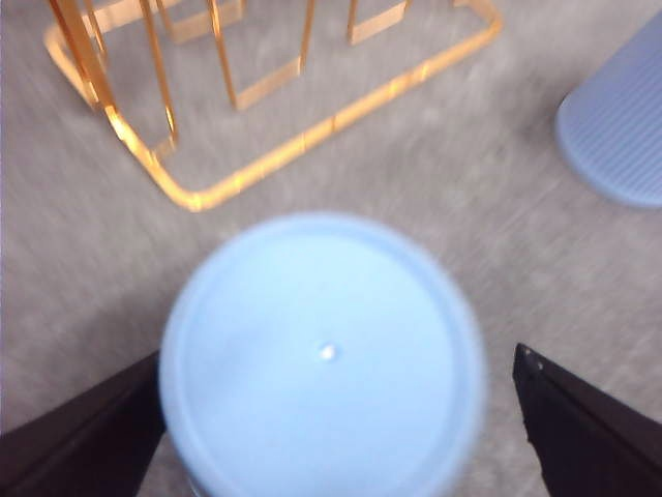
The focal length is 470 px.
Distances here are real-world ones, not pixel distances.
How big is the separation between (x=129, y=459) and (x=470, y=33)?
0.283m

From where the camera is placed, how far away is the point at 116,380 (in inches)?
4.03

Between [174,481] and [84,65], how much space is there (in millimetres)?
168

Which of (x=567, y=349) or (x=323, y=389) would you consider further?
(x=567, y=349)

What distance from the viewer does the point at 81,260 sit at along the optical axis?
7.71 inches

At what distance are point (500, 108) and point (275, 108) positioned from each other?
12.5cm

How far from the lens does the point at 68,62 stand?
23.5 centimetres

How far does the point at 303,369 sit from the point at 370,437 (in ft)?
0.052

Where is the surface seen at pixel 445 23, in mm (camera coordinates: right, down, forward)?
(61, -137, 288)

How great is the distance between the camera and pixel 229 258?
0.087m

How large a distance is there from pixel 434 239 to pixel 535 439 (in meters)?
0.124

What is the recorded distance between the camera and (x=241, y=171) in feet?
0.734

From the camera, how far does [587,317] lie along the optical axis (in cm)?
21.6

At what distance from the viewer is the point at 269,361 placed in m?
0.081

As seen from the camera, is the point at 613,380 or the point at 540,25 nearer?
the point at 613,380

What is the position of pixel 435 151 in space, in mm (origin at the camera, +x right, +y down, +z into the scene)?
(48, -50, 245)

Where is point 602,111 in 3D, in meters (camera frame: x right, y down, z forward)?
(0.127, -0.067, 0.233)

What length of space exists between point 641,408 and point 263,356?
192 millimetres

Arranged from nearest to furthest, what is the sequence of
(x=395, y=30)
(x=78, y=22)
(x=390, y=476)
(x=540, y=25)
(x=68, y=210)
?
(x=390, y=476) → (x=78, y=22) → (x=68, y=210) → (x=395, y=30) → (x=540, y=25)

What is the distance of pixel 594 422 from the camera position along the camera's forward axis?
8.6 cm

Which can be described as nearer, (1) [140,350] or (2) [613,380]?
(1) [140,350]

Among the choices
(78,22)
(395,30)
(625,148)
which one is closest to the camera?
(78,22)

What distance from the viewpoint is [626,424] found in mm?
85
